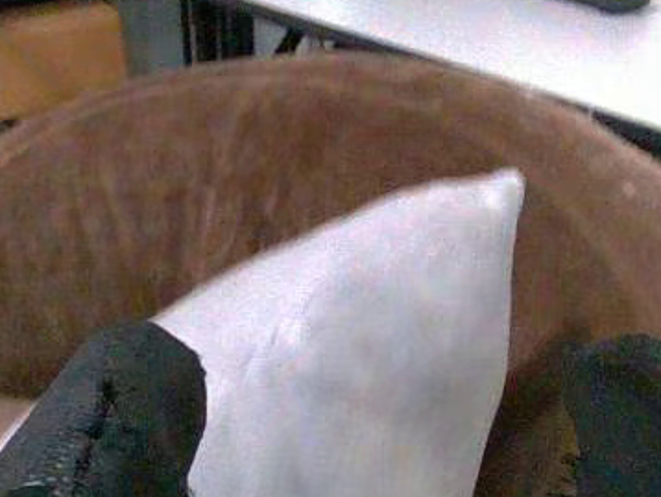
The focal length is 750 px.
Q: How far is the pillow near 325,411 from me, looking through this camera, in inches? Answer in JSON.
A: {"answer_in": 8.3}
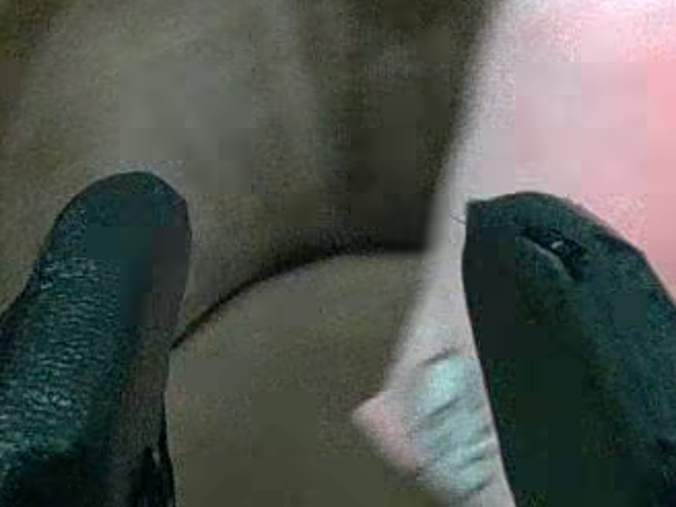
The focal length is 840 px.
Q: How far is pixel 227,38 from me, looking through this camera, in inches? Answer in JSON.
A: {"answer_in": 25.4}
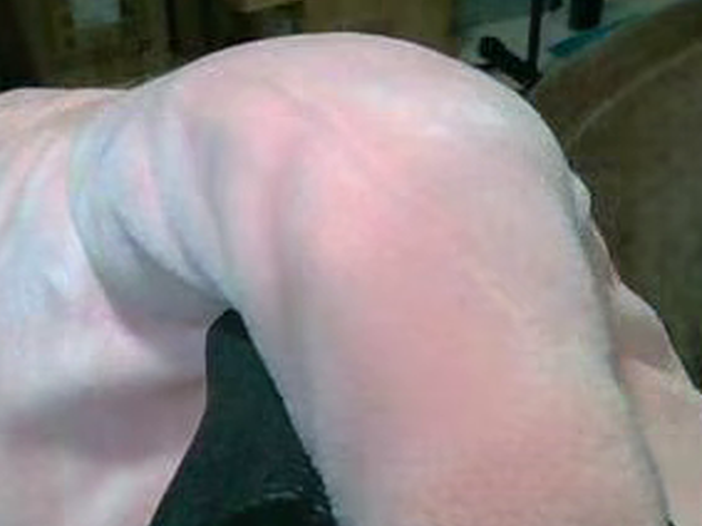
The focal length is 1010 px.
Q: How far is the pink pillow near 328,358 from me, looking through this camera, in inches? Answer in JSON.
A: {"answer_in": 2.5}
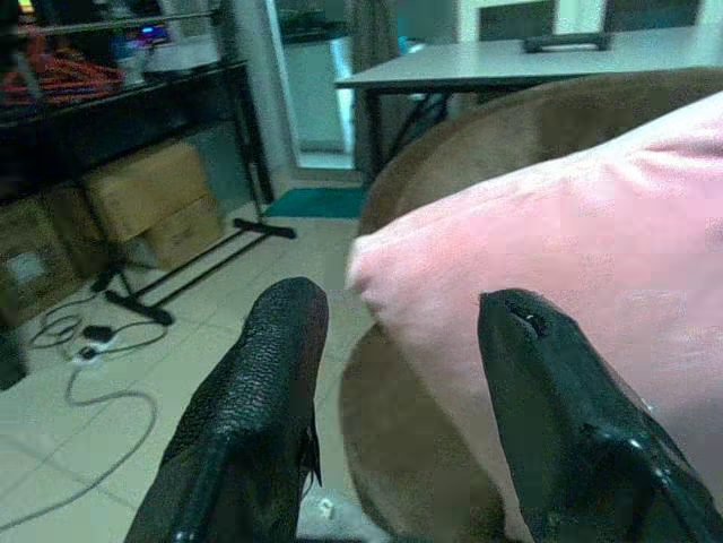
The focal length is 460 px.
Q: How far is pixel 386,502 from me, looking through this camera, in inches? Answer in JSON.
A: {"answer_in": 22.2}
